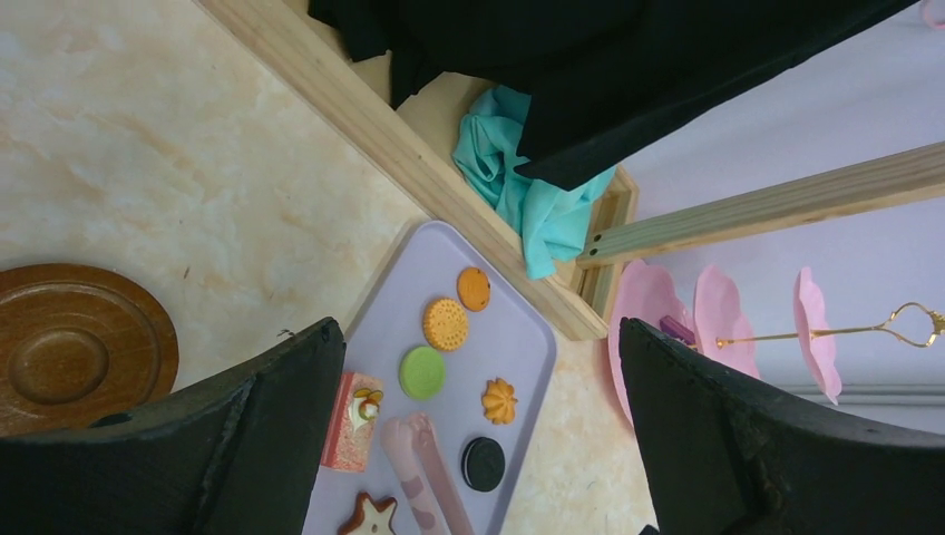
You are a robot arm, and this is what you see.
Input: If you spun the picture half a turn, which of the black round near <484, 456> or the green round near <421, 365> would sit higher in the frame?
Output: The black round
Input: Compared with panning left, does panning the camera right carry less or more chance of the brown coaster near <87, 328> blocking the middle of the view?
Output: Less
